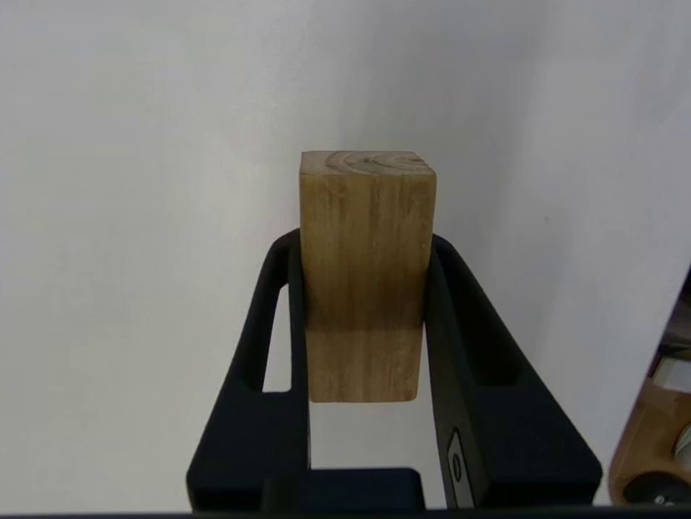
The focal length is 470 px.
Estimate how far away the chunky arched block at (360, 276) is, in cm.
10.7
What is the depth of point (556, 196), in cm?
18.0
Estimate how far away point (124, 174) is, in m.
0.176
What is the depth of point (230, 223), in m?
0.183
